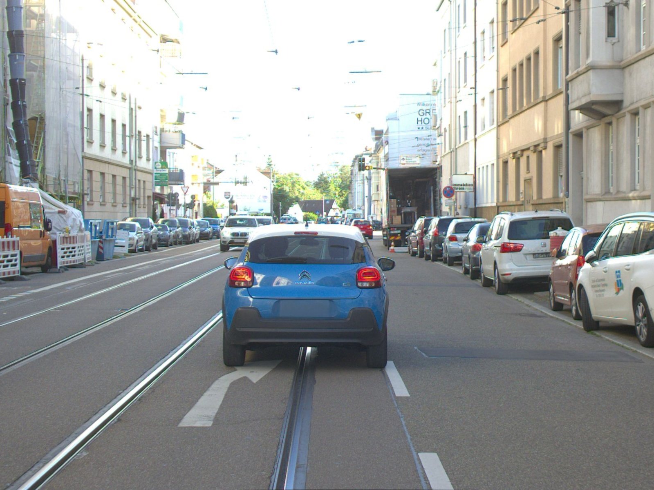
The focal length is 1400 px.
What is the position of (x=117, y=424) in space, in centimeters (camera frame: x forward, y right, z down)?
(1074, -160, 137)

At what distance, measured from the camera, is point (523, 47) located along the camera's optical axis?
185 feet

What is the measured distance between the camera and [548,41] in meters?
49.4

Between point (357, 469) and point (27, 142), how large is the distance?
4056cm

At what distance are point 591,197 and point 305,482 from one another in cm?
3568

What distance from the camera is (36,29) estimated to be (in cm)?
4611

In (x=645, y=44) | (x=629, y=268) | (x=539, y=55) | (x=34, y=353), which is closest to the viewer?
(x=34, y=353)

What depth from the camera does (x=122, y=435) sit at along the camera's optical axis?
10111 millimetres

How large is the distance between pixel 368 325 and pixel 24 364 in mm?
3898

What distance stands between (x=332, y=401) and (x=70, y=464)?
356cm

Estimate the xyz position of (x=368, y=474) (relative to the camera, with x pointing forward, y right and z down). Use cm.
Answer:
(856, 26, 139)

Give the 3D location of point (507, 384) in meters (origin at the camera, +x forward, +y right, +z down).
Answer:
(13.42, 1.74, 1.33)

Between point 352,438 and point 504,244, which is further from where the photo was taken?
point 504,244

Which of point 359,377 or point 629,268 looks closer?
point 359,377

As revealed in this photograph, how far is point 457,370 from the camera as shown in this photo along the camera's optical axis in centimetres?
1463

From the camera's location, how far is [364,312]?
1353 centimetres

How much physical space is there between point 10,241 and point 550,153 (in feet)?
74.5

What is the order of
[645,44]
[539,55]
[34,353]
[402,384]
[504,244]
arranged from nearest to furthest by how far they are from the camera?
[402,384] → [34,353] → [504,244] → [645,44] → [539,55]

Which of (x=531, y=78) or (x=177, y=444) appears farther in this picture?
(x=531, y=78)

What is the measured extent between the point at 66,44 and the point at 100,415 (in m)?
45.0

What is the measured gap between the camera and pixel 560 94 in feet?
156

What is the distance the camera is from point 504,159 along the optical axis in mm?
63576

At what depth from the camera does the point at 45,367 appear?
14648 mm
